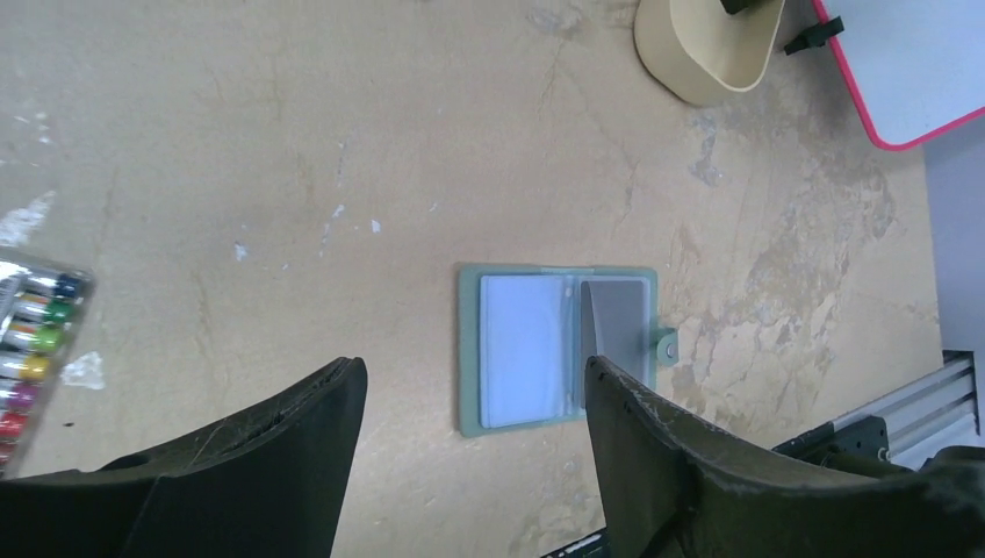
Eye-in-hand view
Relative to the gripper, the pale card at (524, 349) is on the right.
Relative to my fingers, the grey card at (623, 321) is on my right.
